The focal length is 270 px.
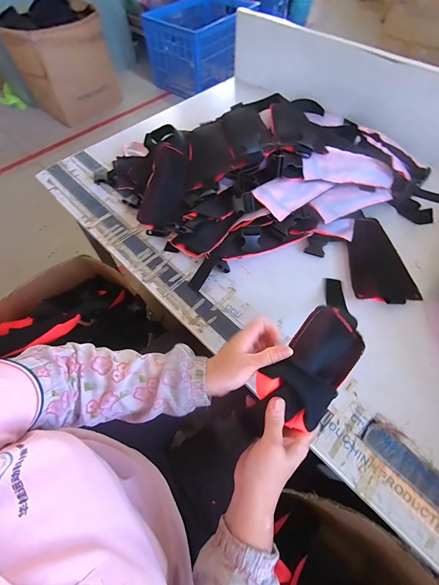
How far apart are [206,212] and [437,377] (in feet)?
1.887

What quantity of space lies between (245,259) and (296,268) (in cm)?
11.9

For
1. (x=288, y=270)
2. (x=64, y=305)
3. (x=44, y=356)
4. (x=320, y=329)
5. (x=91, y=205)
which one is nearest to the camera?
(x=44, y=356)

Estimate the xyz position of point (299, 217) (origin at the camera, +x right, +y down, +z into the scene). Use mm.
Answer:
(184, -172, 616)

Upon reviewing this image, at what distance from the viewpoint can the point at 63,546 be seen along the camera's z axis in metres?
0.213

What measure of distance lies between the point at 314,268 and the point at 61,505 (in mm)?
573

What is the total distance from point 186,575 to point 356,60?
120.9 cm

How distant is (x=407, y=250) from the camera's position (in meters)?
0.630

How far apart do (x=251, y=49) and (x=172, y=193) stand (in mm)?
685

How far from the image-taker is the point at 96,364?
1.130 feet

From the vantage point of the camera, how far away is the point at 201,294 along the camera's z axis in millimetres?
589

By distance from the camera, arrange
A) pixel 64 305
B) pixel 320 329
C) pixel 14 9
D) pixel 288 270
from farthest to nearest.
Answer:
pixel 14 9, pixel 64 305, pixel 288 270, pixel 320 329

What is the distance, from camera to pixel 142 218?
0.663 m

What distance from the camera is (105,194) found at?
0.737 metres

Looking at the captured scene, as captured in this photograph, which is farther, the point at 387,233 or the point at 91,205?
the point at 91,205

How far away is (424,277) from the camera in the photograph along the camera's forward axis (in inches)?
23.11

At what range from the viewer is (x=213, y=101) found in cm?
105.4

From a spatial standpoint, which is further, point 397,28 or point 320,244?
point 397,28

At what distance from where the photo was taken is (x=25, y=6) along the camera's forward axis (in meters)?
1.759

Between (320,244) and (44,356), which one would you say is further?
(320,244)

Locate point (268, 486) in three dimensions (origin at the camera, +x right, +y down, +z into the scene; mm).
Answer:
(53, 211, 291)

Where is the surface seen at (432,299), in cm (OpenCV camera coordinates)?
(44.0, 1.4, 55.5)

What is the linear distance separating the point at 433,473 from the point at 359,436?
109 millimetres
